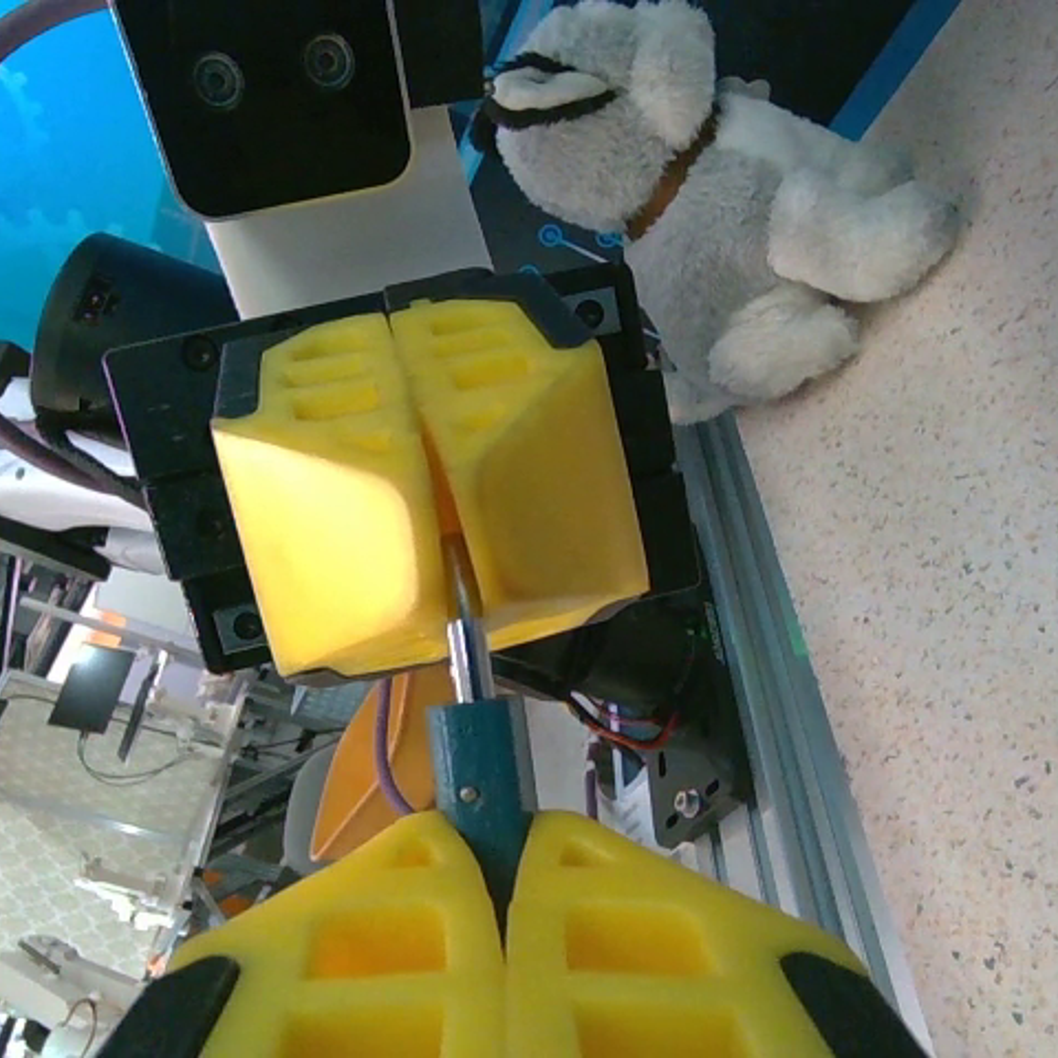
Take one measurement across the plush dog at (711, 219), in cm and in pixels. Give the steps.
Actual size ≈ 22.2 cm
Endpoints: (523, 51), (855, 348)
Apparent size = √((855 - 523)² + (348 - 51)²) = 445 px
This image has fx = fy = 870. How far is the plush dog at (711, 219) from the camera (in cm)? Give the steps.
Depth = focal length × actual size / apparent size = 870 × 22.2 / 445 = 43.4 cm
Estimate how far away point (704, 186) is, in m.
0.42
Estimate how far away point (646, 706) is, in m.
0.47
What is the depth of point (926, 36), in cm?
51.1
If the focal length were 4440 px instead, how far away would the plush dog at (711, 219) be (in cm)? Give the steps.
Depth = focal length × actual size / apparent size = 4440 × 22.2 / 445 = 221.5 cm
